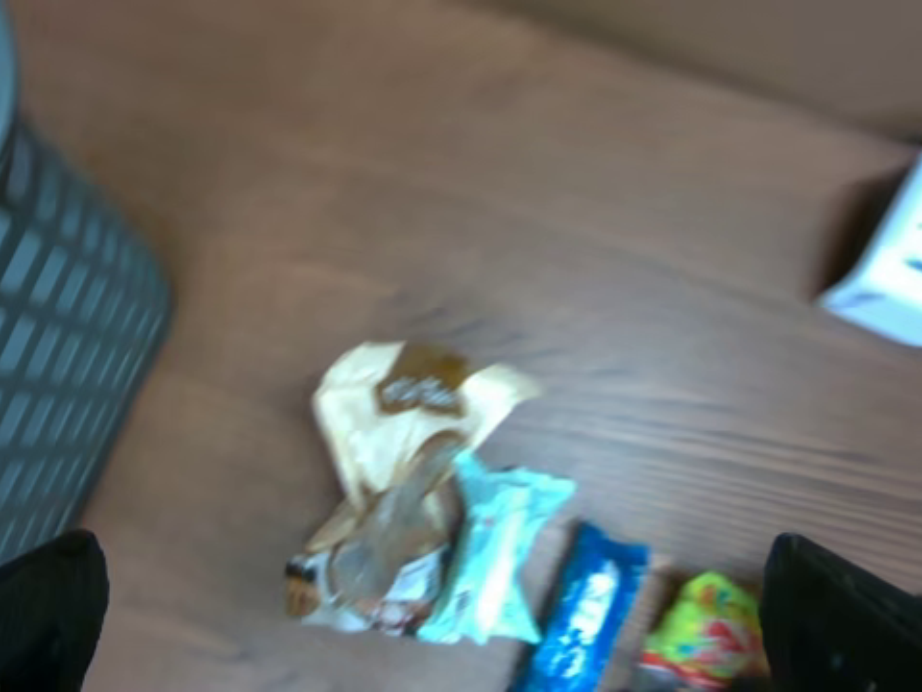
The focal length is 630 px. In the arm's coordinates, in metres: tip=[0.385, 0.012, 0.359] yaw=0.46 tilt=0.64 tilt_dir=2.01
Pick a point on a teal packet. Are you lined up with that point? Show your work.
Teal packet: at (511, 498)
Going straight down, the gripper lands at: (419, 489)
Gap right in the image ≈ 0.060 m
Gap up in the image ≈ -0.006 m
Image right, in the arm's axes = (cos(yaw), sin(yaw)) = (cos(0.46), sin(0.46)) = (0.896, 0.444)
Image up, in the arm's axes = (-sin(yaw), cos(yaw)) = (-0.444, 0.896)
Move = gap right * image right + gap up * image up = 0.060 * (0.896, 0.444) + (-0.006) * (-0.444, 0.896) = (0.056, 0.021) m
Target = tip + move = (0.385, 0.012) + (0.056, 0.021) = (0.441, 0.033) m
Distance to move = sqrt(0.056^2 + 0.021^2) = 0.060 m
Lined up (within 0.02 m)? 0.060 >= 0.02, so no
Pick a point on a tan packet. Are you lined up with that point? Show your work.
Tan packet: at (406, 404)
Going straight down, the gripper lands at: (419, 489)
Gap right in the image ≈ -0.009 m
Gap up in the image ≈ 0.052 m
Image right, in the arm's axes = (cos(yaw), sin(yaw)) = (cos(0.46), sin(0.46)) = (0.896, 0.444)
Image up, in the arm's axes = (-sin(yaw), cos(yaw)) = (-0.444, 0.896)
Move = gap right * image right + gap up * image up = -0.009 * (0.896, 0.444) + 0.052 * (-0.444, 0.896) = (-0.031, 0.043) m
Target = tip + move = (0.385, 0.012) + (-0.031, 0.043) = (0.354, 0.055) m
Distance to move = sqrt((-0.031)^2 + 0.043^2) = 0.053 m
Lined up (within 0.02 m)? 0.053 >= 0.02, so no
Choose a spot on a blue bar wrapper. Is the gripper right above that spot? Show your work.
Blue bar wrapper: at (606, 568)
Going straight down, the gripper lands at: (419, 489)
Gap right in the image ≈ 0.124 m
Gap up in the image ≈ -0.051 m
Image right, in the arm's axes = (cos(yaw), sin(yaw)) = (cos(0.46), sin(0.46)) = (0.896, 0.444)
Image up, in the arm's axes = (-sin(yaw), cos(yaw)) = (-0.444, 0.896)
Move = gap right * image right + gap up * image up = 0.124 * (0.896, 0.444) + (-0.051) * (-0.444, 0.896) = (0.134, 0.009) m
Target = tip + move = (0.385, 0.012) + (0.134, 0.009) = (0.519, 0.021) m
Distance to move = sqrt(0.134^2 + 0.009^2) = 0.134 m
Lined up (within 0.02 m)? 0.134 >= 0.02, so no
